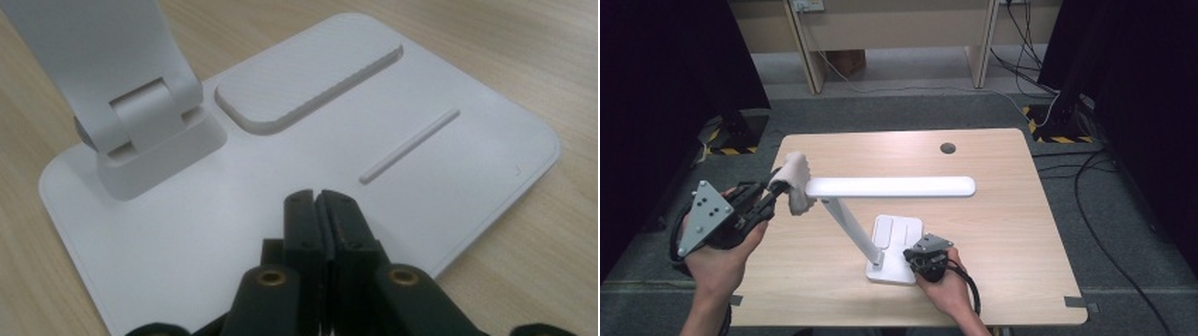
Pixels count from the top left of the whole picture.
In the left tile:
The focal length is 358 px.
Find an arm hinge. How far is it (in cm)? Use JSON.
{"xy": [141, 123], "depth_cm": 11.3}
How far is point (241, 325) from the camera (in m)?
0.056
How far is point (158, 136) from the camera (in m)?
0.119
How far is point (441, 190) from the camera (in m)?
0.124
